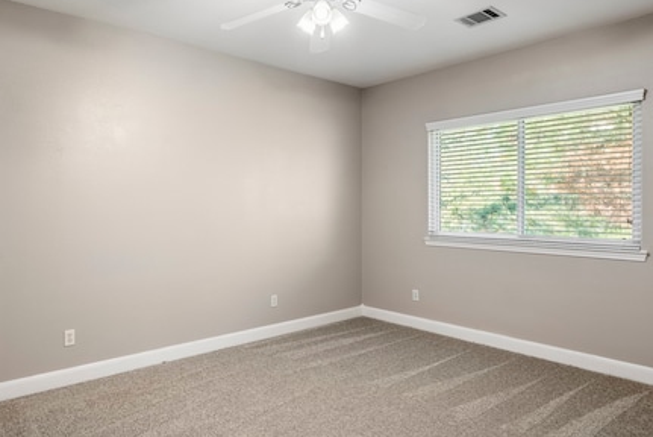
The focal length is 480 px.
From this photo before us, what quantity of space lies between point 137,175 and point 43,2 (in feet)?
4.58

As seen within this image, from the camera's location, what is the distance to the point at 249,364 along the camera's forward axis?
4014 mm

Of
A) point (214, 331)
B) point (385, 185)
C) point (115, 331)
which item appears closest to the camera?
point (115, 331)

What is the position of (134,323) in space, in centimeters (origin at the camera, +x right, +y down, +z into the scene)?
(-160, 87, 386)

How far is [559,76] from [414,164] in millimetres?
1609

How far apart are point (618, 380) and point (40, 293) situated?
4423 millimetres

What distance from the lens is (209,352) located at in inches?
170

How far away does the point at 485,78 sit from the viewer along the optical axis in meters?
4.72

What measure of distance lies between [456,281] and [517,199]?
1013 mm

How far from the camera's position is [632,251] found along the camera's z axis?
3.89m

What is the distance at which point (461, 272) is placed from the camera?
4.95 metres

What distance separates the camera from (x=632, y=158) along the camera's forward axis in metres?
3.90

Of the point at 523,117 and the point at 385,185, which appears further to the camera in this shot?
the point at 385,185

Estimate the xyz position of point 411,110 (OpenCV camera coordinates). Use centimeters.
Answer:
(92, -119, 532)

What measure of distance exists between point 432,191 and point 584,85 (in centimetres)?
167

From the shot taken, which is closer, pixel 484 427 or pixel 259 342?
pixel 484 427

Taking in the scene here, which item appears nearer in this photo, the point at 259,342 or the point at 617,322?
the point at 617,322

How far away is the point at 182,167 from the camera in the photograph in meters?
4.15

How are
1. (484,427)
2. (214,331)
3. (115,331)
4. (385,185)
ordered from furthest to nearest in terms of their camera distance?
1. (385,185)
2. (214,331)
3. (115,331)
4. (484,427)

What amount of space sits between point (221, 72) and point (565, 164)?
3164 millimetres

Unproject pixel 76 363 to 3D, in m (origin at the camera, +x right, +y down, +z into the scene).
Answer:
(-1.92, 1.11, 3.53)

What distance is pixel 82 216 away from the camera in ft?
11.6

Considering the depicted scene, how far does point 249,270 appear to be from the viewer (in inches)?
185
